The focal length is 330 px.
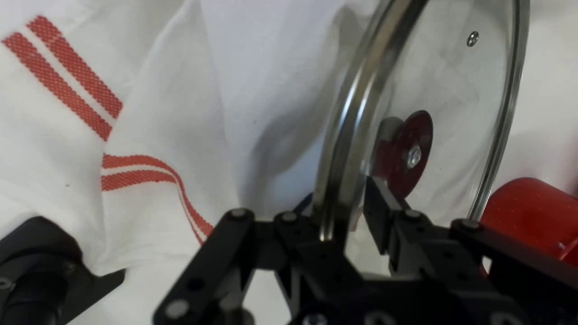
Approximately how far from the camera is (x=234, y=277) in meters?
0.093

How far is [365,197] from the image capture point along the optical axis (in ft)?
0.515

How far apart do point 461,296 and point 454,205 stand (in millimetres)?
268

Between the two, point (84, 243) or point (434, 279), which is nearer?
point (434, 279)

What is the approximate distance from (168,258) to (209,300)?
0.186 m

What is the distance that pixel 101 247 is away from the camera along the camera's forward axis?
0.221m

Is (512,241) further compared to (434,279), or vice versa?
(512,241)

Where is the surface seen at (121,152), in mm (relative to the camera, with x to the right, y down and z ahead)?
(-102, -6, 202)

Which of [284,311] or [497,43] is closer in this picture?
[497,43]

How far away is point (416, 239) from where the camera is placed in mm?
108

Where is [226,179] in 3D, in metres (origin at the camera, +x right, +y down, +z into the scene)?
(-0.042, 0.011, 0.219)

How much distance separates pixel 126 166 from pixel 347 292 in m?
0.171

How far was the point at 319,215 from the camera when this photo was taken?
13.6 centimetres

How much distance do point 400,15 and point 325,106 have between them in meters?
0.096

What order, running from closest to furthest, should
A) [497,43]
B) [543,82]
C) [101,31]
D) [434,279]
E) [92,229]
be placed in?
[434,279], [101,31], [92,229], [497,43], [543,82]

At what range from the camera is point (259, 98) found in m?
0.201

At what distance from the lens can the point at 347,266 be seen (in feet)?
0.308

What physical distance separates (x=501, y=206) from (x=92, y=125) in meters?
0.354

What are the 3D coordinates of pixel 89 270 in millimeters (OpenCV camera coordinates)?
(-136, 74, 226)

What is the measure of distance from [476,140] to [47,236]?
33.2 centimetres

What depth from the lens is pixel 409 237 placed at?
0.368 ft

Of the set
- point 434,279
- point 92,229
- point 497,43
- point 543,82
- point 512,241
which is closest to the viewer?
point 434,279

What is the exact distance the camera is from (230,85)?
0.197 metres
